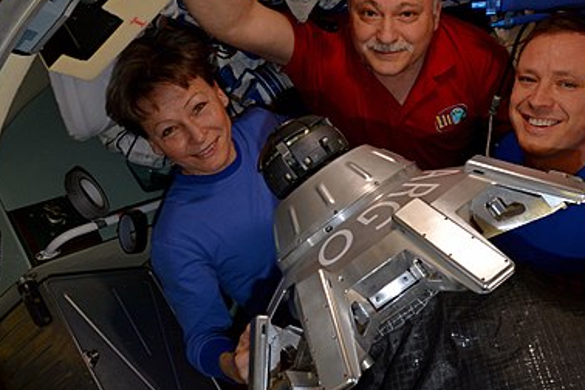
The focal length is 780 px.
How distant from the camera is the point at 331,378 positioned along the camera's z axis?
108 centimetres

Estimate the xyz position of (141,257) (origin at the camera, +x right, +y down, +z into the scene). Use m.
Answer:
(-0.44, 0.18, 2.23)

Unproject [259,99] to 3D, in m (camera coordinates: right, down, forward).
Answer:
(-0.10, -0.28, 2.30)

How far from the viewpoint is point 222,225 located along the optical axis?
195cm

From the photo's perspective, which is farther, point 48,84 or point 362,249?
point 48,84

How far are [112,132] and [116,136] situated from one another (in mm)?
19

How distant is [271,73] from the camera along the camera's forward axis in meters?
2.30

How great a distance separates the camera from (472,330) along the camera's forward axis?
1.23m

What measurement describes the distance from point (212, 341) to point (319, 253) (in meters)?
0.75

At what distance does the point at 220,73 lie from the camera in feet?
7.55

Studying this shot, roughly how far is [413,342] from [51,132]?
1.42m

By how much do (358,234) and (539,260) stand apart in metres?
0.79

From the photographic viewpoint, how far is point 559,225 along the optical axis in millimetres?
1769

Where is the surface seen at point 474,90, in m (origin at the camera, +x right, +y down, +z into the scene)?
(0.47, -0.27, 2.04)

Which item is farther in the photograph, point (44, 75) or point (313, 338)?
point (44, 75)

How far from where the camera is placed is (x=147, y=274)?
217cm

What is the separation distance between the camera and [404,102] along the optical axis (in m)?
2.03

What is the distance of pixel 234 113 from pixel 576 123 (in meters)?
0.97

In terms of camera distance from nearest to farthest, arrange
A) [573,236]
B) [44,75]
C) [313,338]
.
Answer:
1. [313,338]
2. [573,236]
3. [44,75]

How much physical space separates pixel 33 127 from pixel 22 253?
401 millimetres

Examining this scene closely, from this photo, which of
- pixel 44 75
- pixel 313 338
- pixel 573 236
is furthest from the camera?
pixel 44 75

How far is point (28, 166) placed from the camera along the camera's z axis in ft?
7.22

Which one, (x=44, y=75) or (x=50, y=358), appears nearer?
(x=50, y=358)
